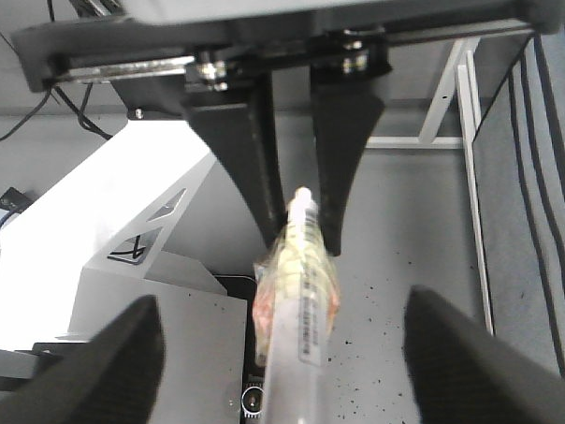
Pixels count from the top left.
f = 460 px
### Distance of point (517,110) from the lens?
58.1 cm

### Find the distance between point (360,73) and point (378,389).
102.7 cm

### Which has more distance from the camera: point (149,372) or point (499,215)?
point (499,215)

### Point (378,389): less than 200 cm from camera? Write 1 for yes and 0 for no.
1

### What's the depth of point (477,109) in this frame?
79.0 cm

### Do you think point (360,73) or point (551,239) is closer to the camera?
point (360,73)

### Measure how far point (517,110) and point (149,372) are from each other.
60.1 cm

